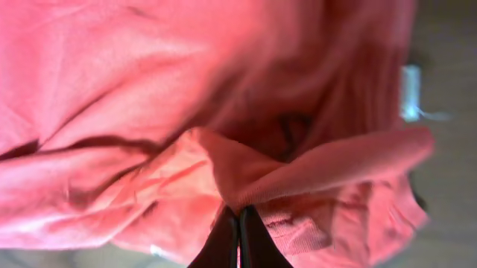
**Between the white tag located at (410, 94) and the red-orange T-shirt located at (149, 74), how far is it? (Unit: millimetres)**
171 mm

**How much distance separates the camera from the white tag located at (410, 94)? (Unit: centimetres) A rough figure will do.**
15 cm

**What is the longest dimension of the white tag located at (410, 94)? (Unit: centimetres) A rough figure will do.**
4 cm

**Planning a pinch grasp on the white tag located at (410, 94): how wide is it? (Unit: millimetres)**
11 mm

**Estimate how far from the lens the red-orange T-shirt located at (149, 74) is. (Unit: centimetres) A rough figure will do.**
17 cm

